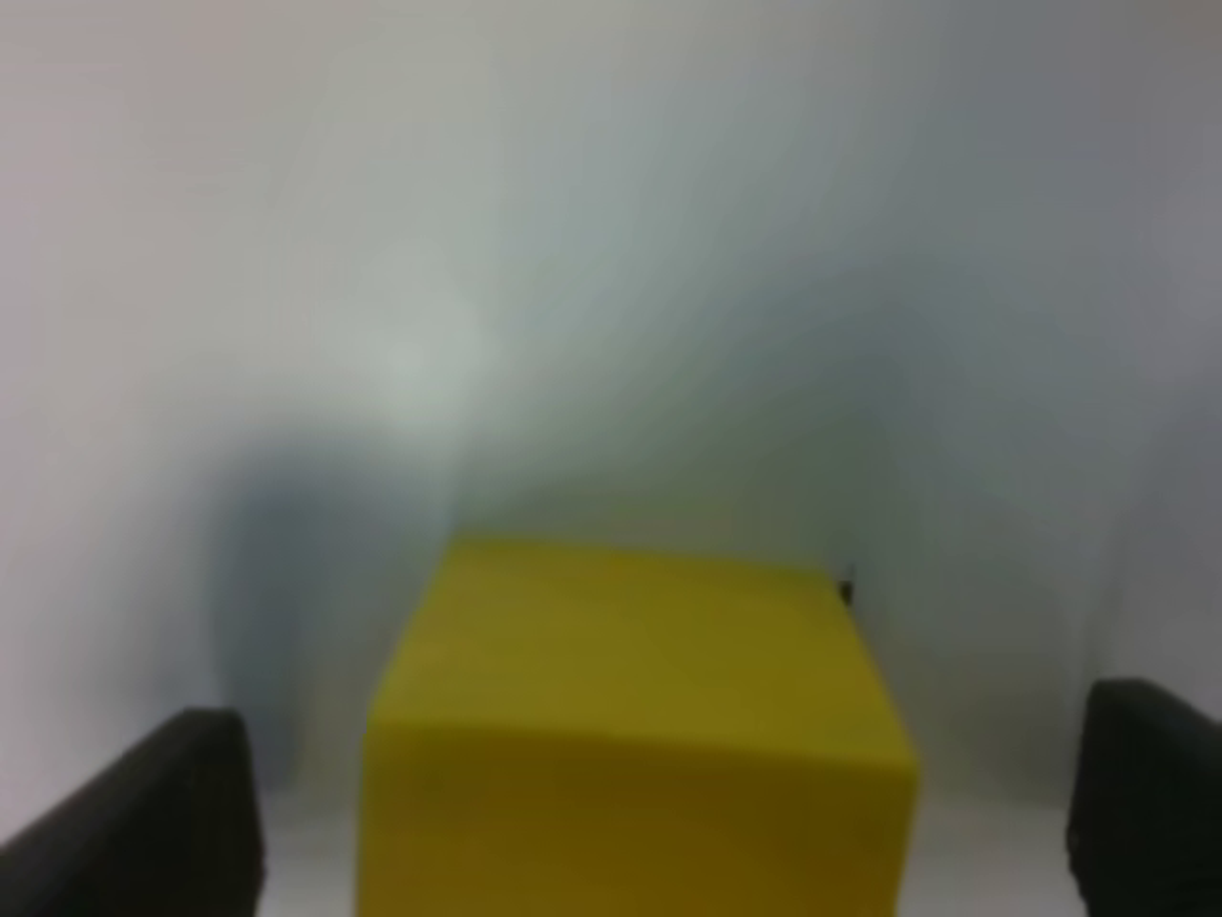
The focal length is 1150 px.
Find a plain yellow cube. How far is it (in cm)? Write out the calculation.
Position in the image: (629, 746)
Edges: (367, 726), (904, 726)
Size in the image = 904 − 367 = 537 px
True size ≈ 4.3 cm
Depth = focal length × true size / size in the image = 1150 × 4.3 / 537 = 9.2 cm
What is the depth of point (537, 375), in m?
0.12
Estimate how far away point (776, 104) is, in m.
0.11
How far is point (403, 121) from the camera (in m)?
0.11
